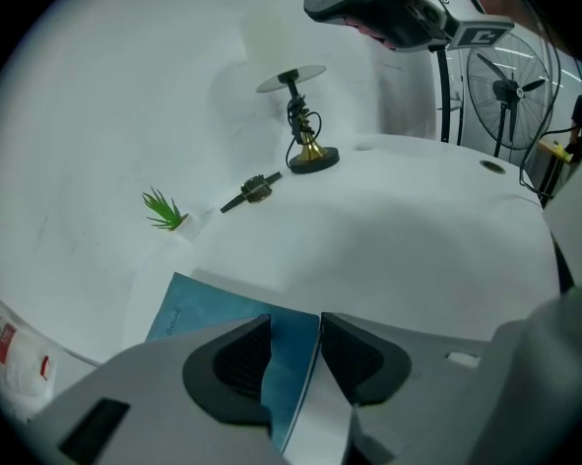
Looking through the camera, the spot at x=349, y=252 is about 6.3 in away.
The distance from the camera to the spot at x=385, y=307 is 4.2 in.
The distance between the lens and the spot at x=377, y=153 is 12.5 in.
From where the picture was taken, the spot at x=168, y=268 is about 9.8 in away.
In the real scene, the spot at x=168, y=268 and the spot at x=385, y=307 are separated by 14.1 in, point to point.
